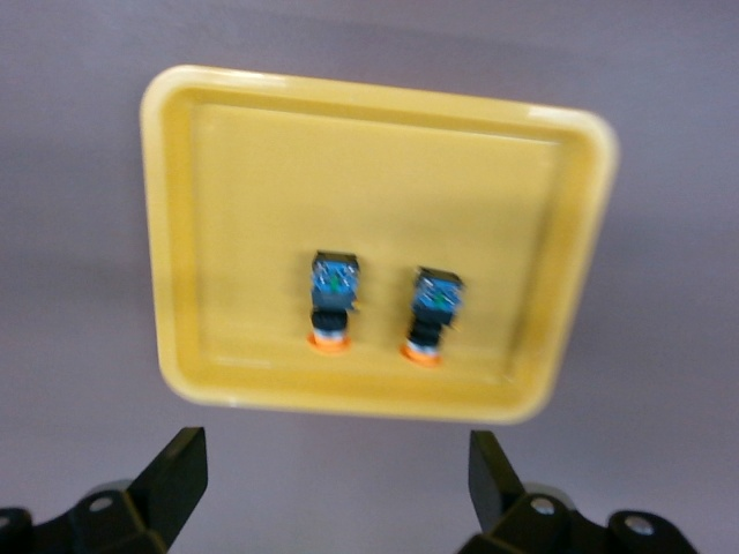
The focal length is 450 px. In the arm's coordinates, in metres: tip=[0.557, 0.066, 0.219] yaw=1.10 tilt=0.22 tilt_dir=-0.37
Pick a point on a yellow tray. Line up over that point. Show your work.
Yellow tray: pixel (273, 170)
Spot straight below the gripper: (350, 274)
Offset right in the picture ≈ -0.058 m
Offset up in the picture ≈ 0.078 m
Picture right, in the arm's axes = (cos(yaw), sin(yaw)) = (cos(1.10), sin(1.10)) = (0.454, 0.891)
Picture up, in the arm's axes = (-sin(yaw), cos(yaw)) = (-0.891, 0.454)
Move = offset right · picture right + offset up · picture up = -0.058 · (0.454, 0.891) + 0.078 · (-0.891, 0.454) = (-0.096, -0.016) m
New position = tip + move = (0.557, 0.066) + (-0.096, -0.016) = (0.461, 0.050) m
Distance to move = √((-0.096)² + (-0.016)²) = 0.097 m
Lined up before moving (within 0.02 m)? 0.097 ≥ 0.02, so no
